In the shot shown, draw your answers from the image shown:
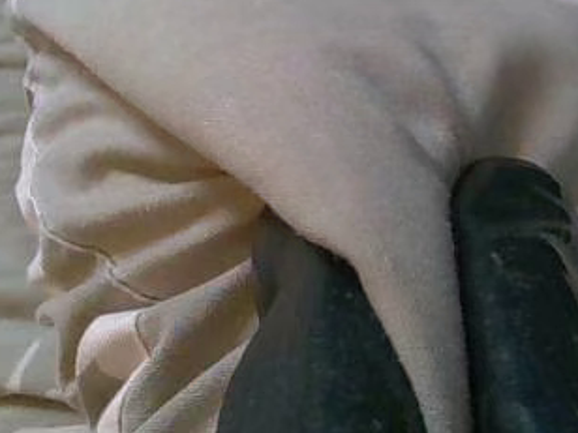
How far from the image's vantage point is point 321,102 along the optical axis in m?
0.082

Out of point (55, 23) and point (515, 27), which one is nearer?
point (515, 27)

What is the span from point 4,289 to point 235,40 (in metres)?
0.277

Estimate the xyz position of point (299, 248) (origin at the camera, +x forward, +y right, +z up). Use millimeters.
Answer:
(73, 1, -3)

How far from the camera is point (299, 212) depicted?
0.072 m

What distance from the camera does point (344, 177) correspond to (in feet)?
0.236

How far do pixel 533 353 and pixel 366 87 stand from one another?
0.124 feet

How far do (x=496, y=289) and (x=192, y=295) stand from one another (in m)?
0.057

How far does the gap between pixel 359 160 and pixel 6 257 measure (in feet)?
1.017

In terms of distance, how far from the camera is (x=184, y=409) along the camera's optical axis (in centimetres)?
9.2

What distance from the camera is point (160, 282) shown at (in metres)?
0.119

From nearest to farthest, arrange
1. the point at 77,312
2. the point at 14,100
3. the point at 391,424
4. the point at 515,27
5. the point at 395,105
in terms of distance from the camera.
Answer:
the point at 391,424 < the point at 395,105 < the point at 515,27 < the point at 77,312 < the point at 14,100

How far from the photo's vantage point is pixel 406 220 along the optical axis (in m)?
0.067

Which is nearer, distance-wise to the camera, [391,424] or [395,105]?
[391,424]

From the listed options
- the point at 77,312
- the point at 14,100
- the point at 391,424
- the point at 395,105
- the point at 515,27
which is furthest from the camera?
the point at 14,100

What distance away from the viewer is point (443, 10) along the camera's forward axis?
0.357 ft

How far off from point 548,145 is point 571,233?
1.25 inches

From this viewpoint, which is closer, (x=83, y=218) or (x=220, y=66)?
(x=220, y=66)

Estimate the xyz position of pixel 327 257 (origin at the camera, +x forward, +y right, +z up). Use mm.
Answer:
(69, 4, -4)

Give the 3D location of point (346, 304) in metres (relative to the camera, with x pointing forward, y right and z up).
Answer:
(0.064, 0.005, -0.007)

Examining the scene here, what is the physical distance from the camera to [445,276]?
6.4cm

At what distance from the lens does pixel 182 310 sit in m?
0.109
